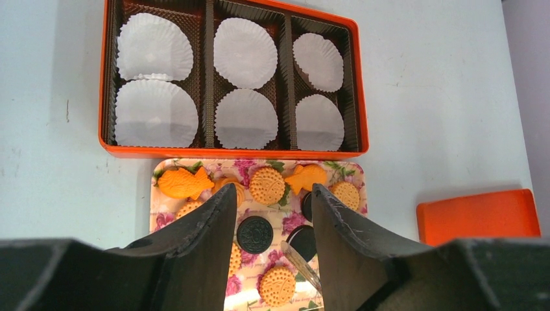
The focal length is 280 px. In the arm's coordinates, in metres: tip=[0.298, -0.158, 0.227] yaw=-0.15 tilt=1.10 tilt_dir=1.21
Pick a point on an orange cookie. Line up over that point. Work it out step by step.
Orange cookie: at (266, 181)
Where the gripper would land: (208, 200)
Error right in the image ≈ 0.071 m
Error up in the image ≈ 0.024 m
Image right, in the arm's axes = (cos(yaw), sin(yaw)) = (cos(-0.15), sin(-0.15)) = (0.989, -0.149)
Image up, in the arm's axes = (-sin(yaw), cos(yaw)) = (0.149, 0.989)
Move = error right · image right + error up · image up = 0.071 · (0.989, -0.149) + 0.024 · (0.149, 0.989) = (0.074, 0.013) m
Target = tip + move = (0.298, -0.158) + (0.074, 0.013) = (0.372, -0.145) m
Length of the move = √(0.074² + 0.013²) = 0.075 m
Already lined up (within 0.02 m)? 0.075 ≥ 0.02, so no
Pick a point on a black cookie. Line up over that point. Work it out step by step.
Black cookie: at (255, 231)
Where the gripper would land: (208, 200)
Error right in the image ≈ 0.056 m
Error up in the image ≈ -0.038 m
Image right, in the arm's axes = (cos(yaw), sin(yaw)) = (cos(-0.15), sin(-0.15)) = (0.989, -0.149)
Image up, in the arm's axes = (-sin(yaw), cos(yaw)) = (0.149, 0.989)
Move = error right · image right + error up · image up = 0.056 · (0.989, -0.149) + (-0.038) · (0.149, 0.989) = (0.050, -0.046) m
Target = tip + move = (0.298, -0.158) + (0.050, -0.046) = (0.348, -0.204) m
Length of the move = √(0.050² + (-0.046)²) = 0.068 m
Already lined up (within 0.02 m)? 0.068 ≥ 0.02, so no
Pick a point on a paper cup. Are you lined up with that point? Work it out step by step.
Paper cup: at (155, 52)
Where the gripper would land: (208, 200)
Error right in the image ≈ -0.074 m
Error up in the image ≈ 0.177 m
Image right, in the arm's axes = (cos(yaw), sin(yaw)) = (cos(-0.15), sin(-0.15)) = (0.989, -0.149)
Image up, in the arm's axes = (-sin(yaw), cos(yaw)) = (0.149, 0.989)
Move = error right · image right + error up · image up = -0.074 · (0.989, -0.149) + 0.177 · (0.149, 0.989) = (-0.047, 0.186) m
Target = tip + move = (0.298, -0.158) + (-0.047, 0.186) = (0.251, 0.028) m
Length of the move = √((-0.047)² + 0.186²) = 0.192 m
Lined up (within 0.02 m)? 0.192 ≥ 0.02, so no
